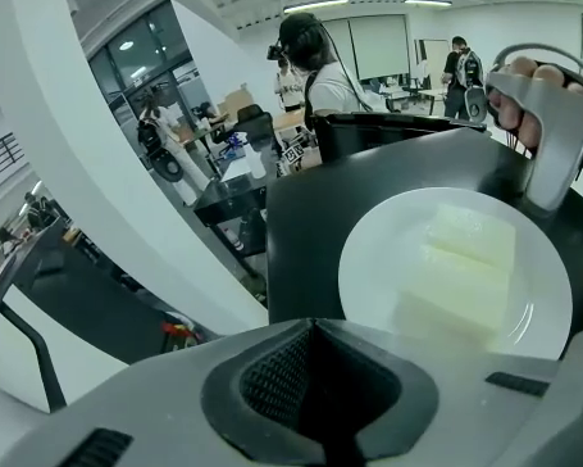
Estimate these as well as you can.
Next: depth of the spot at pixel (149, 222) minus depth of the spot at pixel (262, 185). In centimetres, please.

-46 cm

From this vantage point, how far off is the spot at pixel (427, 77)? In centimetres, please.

384 cm

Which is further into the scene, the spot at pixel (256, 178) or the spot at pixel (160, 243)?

The spot at pixel (256, 178)

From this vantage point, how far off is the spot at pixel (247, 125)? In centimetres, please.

230 cm

